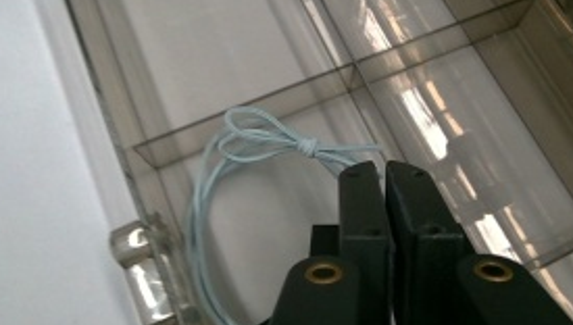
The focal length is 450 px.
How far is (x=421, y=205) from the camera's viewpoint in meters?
0.08

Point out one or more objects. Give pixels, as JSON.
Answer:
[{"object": "clear knob", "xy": [134, 251]}, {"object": "light blue knotted cord", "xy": [244, 130]}]

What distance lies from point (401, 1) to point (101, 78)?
0.343 feet

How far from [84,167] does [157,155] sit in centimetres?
2.1

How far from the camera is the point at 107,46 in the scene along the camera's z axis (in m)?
0.15

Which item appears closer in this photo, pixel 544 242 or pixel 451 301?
pixel 451 301

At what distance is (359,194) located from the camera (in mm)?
85

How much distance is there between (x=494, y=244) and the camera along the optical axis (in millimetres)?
131

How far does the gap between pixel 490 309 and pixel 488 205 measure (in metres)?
0.09

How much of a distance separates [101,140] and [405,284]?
0.11 metres

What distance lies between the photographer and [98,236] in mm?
134

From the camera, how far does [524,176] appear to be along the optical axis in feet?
0.45

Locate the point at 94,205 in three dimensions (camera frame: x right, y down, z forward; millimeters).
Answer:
(-54, 12, 137)

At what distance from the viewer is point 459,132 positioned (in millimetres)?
143

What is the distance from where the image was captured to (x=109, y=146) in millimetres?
143

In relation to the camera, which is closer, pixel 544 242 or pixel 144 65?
pixel 544 242

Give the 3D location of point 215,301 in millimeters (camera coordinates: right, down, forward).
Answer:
(-19, 38, 128)

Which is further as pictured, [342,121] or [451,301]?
[342,121]
